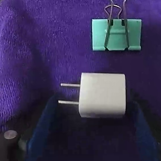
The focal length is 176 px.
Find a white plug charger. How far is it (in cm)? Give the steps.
Location: (103, 99)
Opposite edges: (92, 73), (92, 118)
Apparent size = 118 - 73 = 45 px
True size ≈ 2.8 cm
Distance = focal length · true size / apparent size = 176 · 2.8 / 45 = 11.0 cm
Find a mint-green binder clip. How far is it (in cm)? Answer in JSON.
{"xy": [116, 34], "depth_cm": 14.1}
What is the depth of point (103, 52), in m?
0.15
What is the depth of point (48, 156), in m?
0.10
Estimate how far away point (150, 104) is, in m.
0.12
